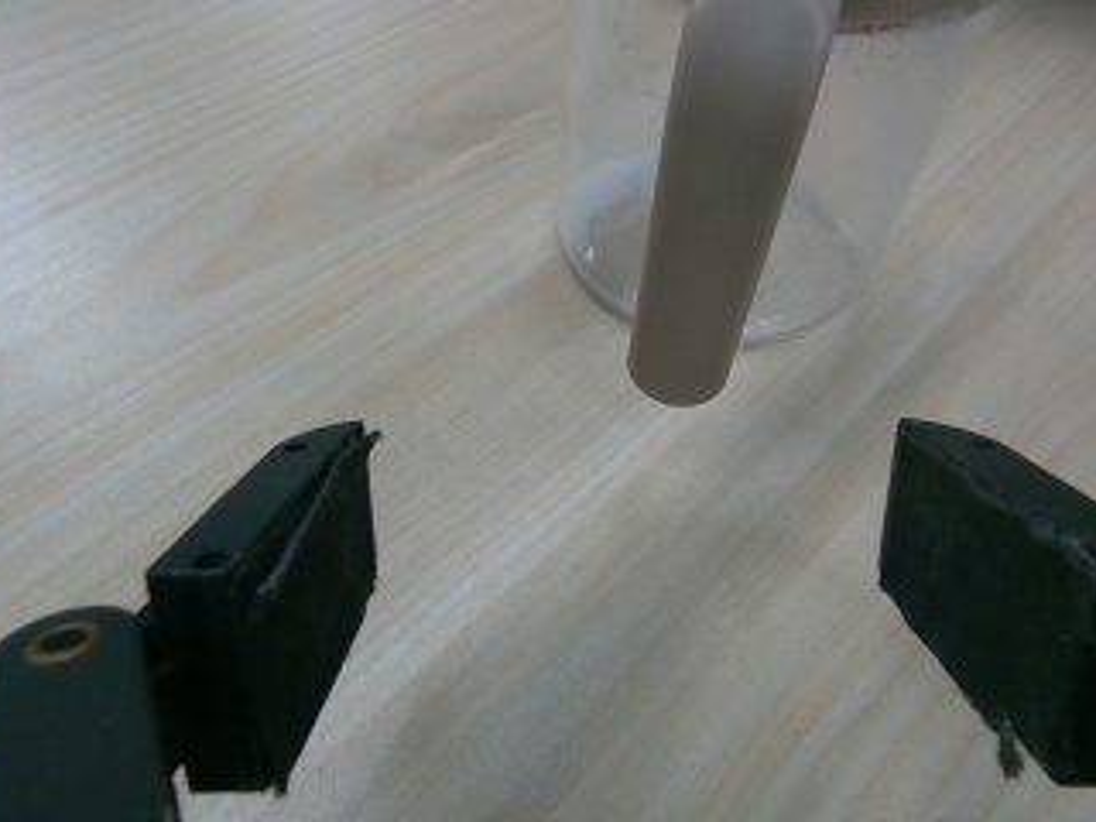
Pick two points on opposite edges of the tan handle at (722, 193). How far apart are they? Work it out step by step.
Actual span ≈ 1.8 cm
Opposite edges: (658, 176), (780, 209)
Apparent span = √((780 − 658)² + (209 − 176)²) = 126 px
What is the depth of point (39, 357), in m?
0.159
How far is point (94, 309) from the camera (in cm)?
16.8
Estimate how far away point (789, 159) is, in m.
0.099
